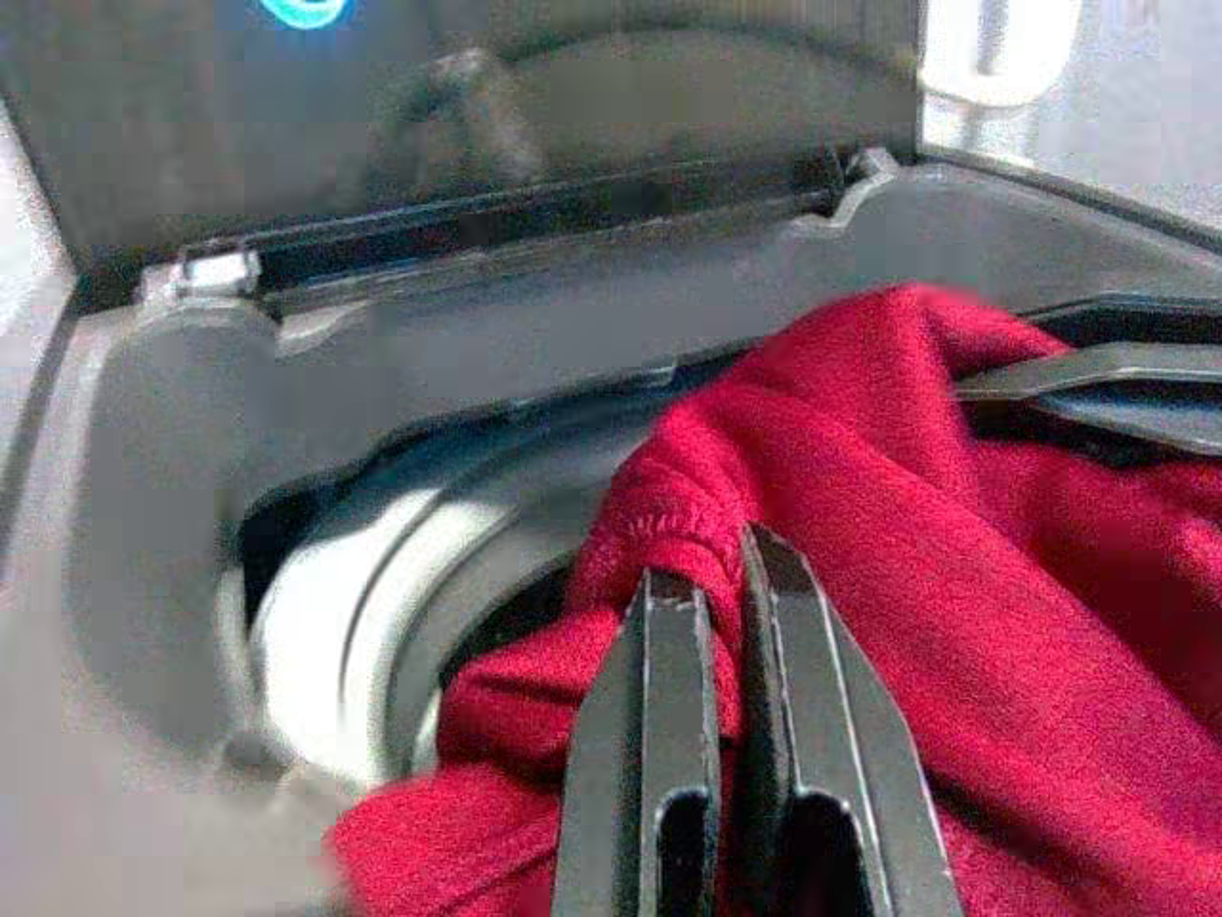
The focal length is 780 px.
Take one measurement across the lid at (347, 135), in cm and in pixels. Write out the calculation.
Actual size ≈ 42.6 cm
Endpoints: (23, 135), (915, 135)
Size in pixels = 915 − 23 = 892 px
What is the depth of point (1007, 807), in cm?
8.8
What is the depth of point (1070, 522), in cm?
12.9
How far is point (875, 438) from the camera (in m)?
0.129
